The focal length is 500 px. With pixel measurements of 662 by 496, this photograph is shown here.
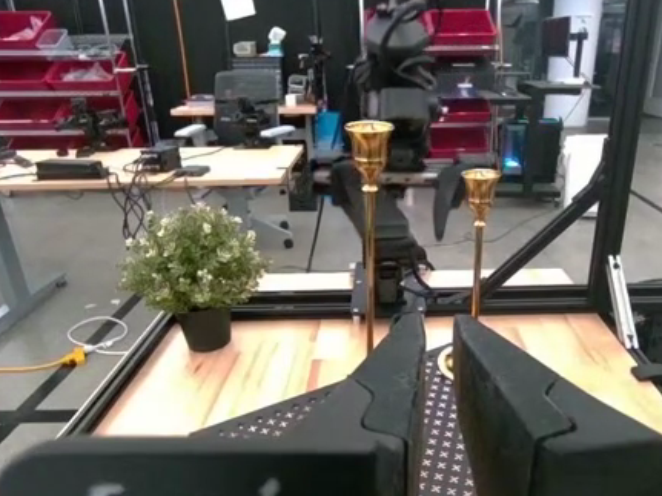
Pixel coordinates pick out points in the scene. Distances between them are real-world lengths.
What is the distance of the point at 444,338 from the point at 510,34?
453.6 centimetres

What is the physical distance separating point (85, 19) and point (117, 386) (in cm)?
458.2

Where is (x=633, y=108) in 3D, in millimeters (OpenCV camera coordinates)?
(448, -208, 685)

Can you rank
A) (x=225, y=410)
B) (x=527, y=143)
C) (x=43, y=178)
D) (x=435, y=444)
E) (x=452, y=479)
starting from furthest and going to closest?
(x=527, y=143) → (x=43, y=178) → (x=225, y=410) → (x=435, y=444) → (x=452, y=479)

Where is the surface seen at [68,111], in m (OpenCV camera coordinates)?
(-2.120, -1.114, 4.360)

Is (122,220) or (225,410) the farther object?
(122,220)

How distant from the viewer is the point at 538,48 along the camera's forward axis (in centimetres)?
449.8

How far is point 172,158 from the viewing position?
2400 millimetres

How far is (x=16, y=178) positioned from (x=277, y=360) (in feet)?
6.94

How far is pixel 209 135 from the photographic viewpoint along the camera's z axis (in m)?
3.19

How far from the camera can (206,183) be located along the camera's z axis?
7.465ft

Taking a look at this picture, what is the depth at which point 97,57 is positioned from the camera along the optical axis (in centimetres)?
423.2

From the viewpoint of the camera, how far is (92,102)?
169.90 inches

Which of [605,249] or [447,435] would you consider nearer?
[447,435]

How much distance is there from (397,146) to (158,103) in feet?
14.65

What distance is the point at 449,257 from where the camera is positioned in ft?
10.44

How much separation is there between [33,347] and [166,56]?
2792 millimetres

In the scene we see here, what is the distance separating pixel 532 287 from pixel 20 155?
8.759ft

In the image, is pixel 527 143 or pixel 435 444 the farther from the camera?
pixel 527 143

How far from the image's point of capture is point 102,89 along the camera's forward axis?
14.040 ft

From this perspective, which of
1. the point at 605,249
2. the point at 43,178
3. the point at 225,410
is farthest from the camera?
the point at 43,178

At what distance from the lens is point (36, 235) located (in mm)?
4041

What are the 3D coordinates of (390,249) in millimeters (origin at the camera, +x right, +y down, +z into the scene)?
(95, 3, 772)
